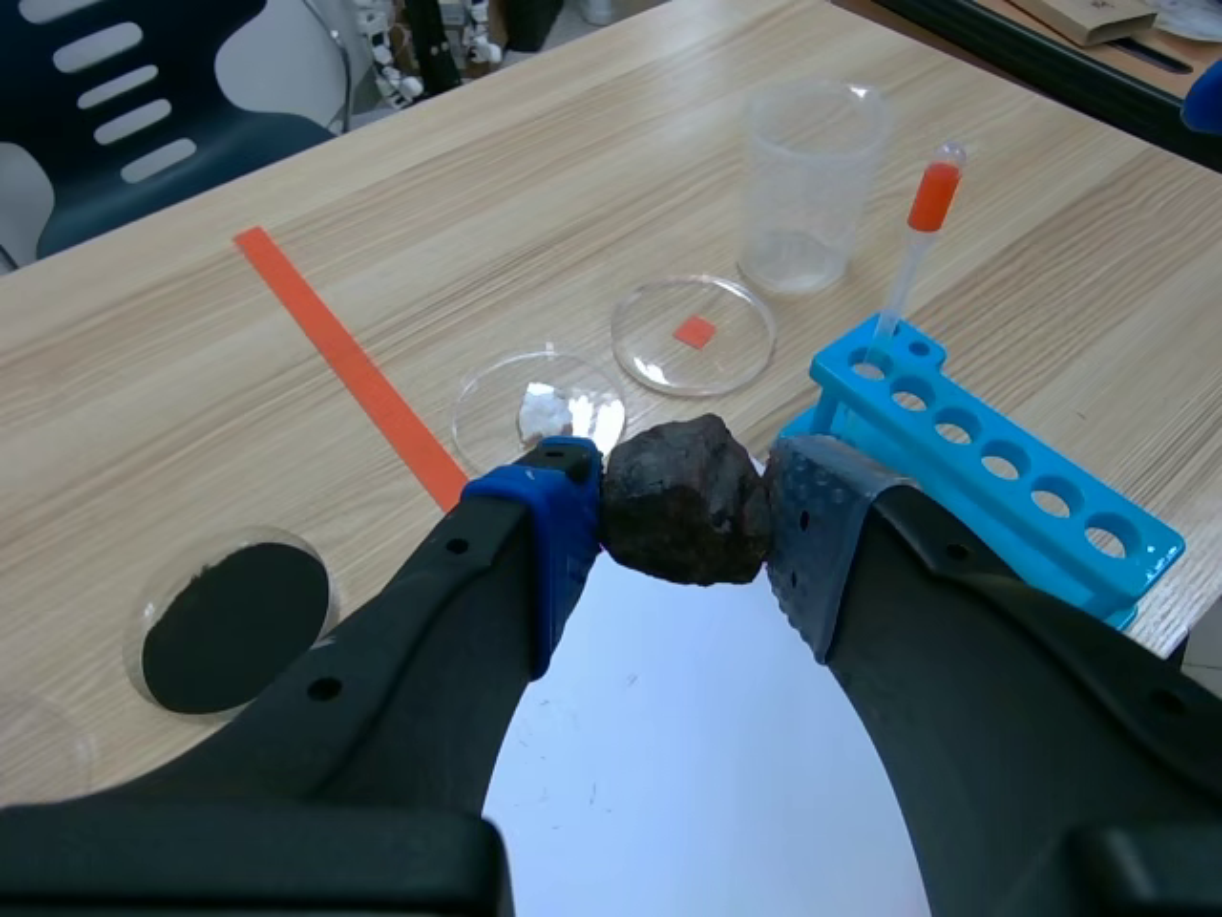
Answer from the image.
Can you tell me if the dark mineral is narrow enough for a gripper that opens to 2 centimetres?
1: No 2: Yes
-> 1
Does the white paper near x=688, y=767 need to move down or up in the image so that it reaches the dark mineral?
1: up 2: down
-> 1
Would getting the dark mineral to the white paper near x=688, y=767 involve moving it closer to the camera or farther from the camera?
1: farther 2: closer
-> 1
